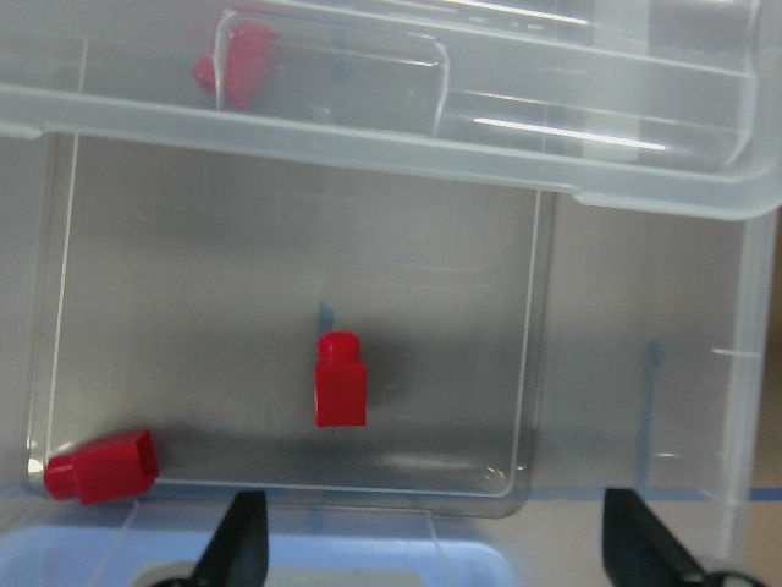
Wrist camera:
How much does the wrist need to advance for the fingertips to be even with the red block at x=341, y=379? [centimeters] 18.4 cm
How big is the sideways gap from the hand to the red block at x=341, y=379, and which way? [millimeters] 45 mm left
